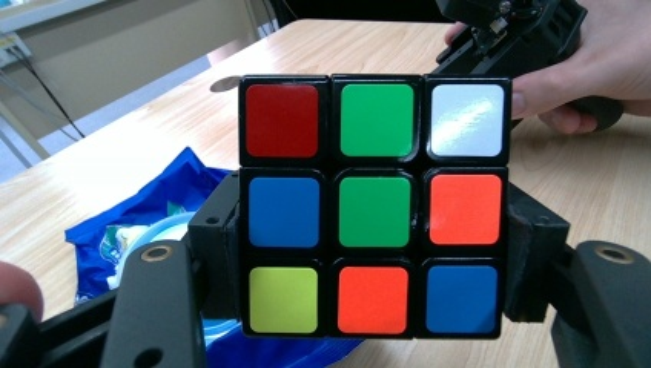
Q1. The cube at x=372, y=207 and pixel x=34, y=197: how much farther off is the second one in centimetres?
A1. 26.0cm.

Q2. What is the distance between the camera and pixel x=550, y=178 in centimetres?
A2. 22.7cm.

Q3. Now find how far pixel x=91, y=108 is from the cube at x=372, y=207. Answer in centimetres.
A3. 163.6cm.

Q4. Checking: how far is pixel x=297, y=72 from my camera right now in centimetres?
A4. 44.9cm.

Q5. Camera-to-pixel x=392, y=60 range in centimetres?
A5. 41.8cm.

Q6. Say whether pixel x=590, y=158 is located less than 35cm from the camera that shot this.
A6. Yes.

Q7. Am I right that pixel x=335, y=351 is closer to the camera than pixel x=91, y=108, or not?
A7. Yes.

